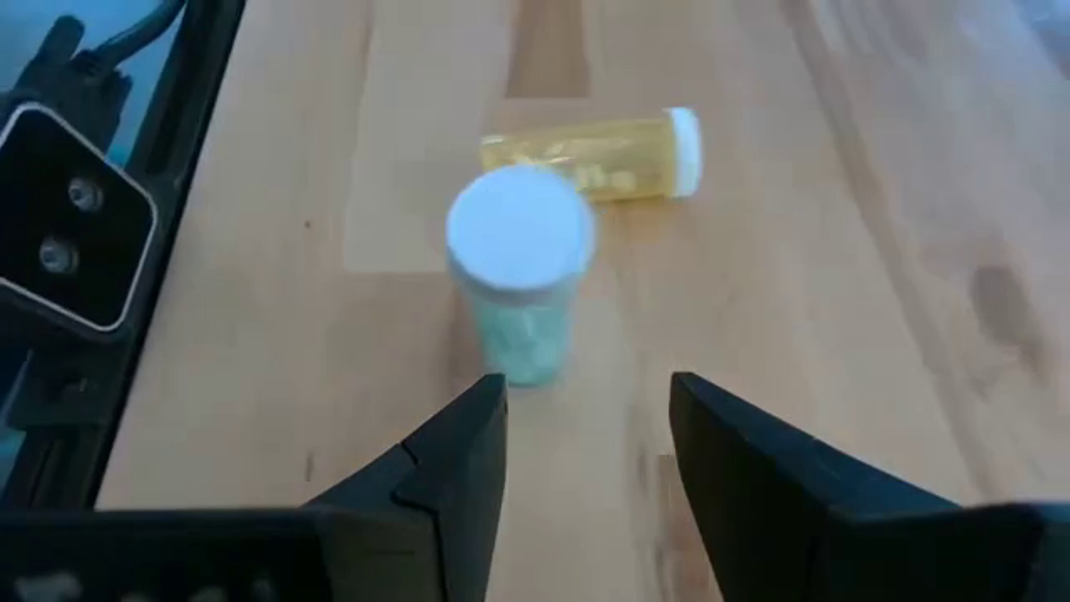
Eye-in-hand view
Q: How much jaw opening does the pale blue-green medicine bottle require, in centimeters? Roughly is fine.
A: Around 2 centimetres
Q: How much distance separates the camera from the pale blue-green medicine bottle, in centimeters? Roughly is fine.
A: Around 10 centimetres
